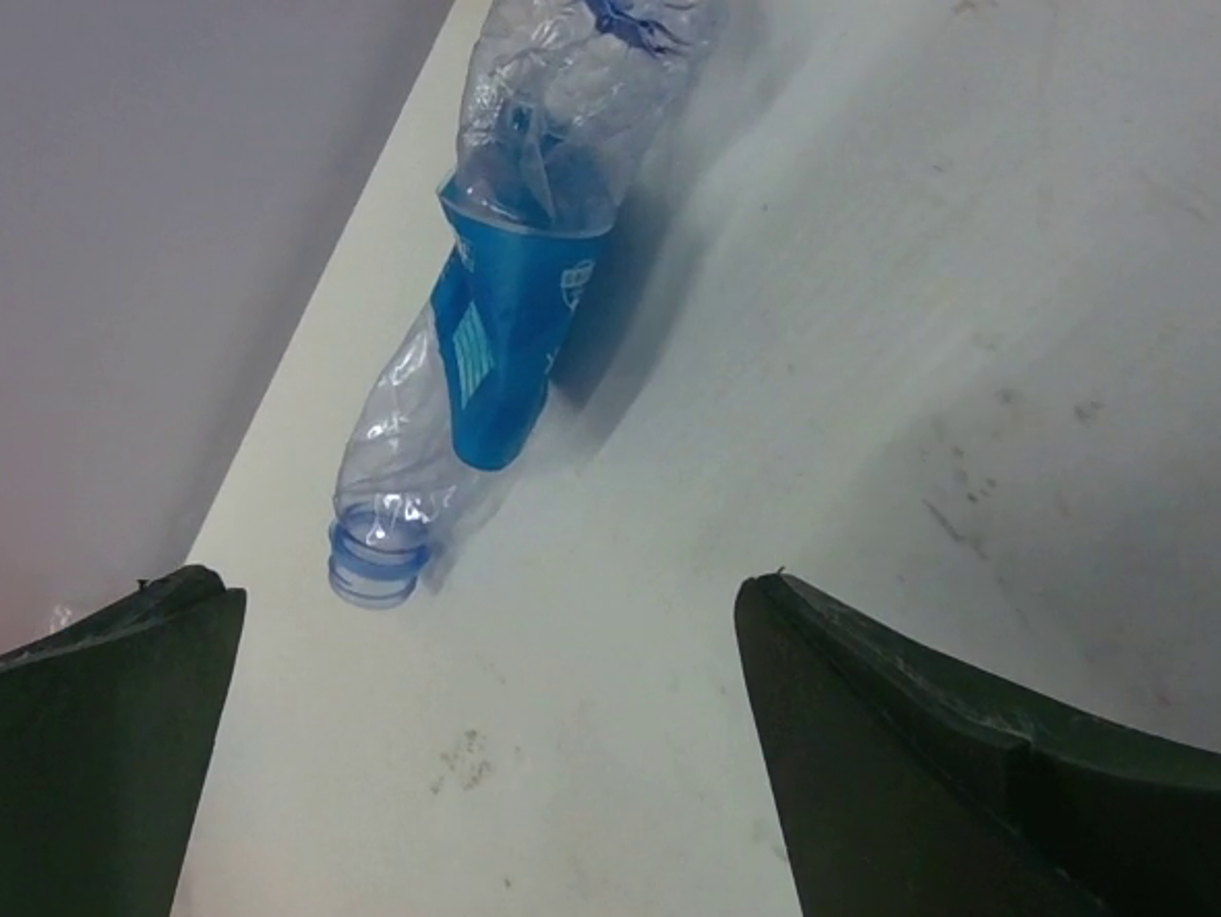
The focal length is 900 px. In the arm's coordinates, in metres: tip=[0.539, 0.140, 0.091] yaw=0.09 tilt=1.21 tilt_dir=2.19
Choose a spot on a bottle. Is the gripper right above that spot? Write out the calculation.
Bottle: at (586, 61)
Where the gripper would land: (773, 573)
Error right in the image ≈ -0.011 m
Error up in the image ≈ 0.106 m
Image right, in the arm's axes = (cos(yaw), sin(yaw)) = (cos(0.09), sin(0.09)) = (0.996, 0.090)
Image up, in the arm's axes = (-sin(yaw), cos(yaw)) = (-0.090, 0.996)
Move = error right × image right + error up × image up = -0.011 × (0.996, 0.090) + 0.106 × (-0.090, 0.996) = (-0.020, 0.105) m
Goal = tip + move = (0.539, 0.140) + (-0.020, 0.105) = (0.519, 0.245) m
Distance to move = √((-0.020)² + 0.105²) = 0.107 m
Lined up (within 0.02 m)? 0.107 ≥ 0.02, so no
